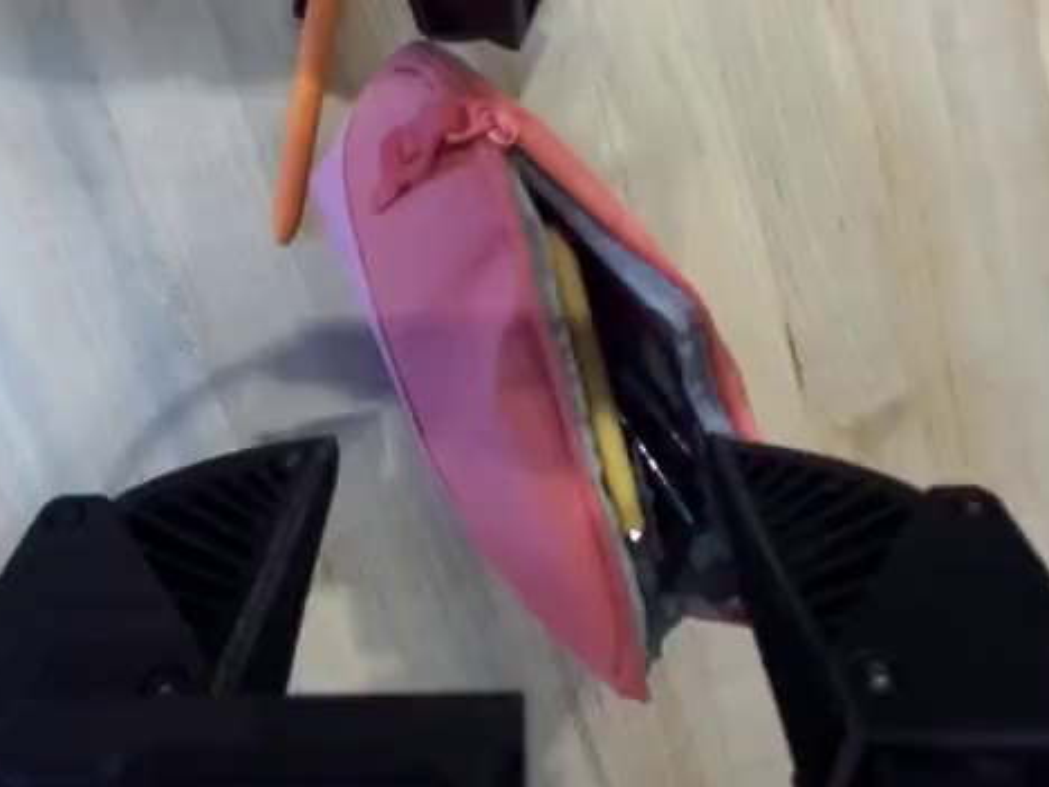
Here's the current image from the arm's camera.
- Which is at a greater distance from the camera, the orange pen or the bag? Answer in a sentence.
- Of the two, the orange pen and the bag, the farther is the orange pen.
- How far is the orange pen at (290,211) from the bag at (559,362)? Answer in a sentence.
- The real-world distance between the orange pen at (290,211) and the bag at (559,362) is approximately 12.7 centimetres.
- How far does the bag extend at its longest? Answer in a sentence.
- The object referred to as the bag is roughly 22.0 centimetres long.
